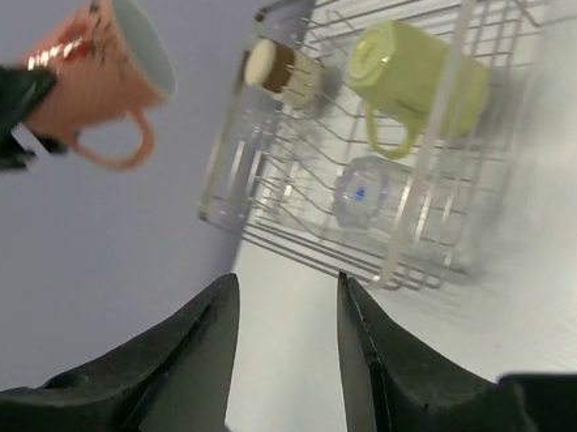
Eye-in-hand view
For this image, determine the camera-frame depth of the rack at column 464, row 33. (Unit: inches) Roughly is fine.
16 inches
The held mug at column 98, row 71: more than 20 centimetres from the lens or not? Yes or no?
yes
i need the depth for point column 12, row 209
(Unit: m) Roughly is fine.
0.71 metres
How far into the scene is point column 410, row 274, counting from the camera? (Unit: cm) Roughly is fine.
51 centimetres
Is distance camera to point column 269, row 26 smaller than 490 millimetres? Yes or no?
no
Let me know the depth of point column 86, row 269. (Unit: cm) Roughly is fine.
78 centimetres
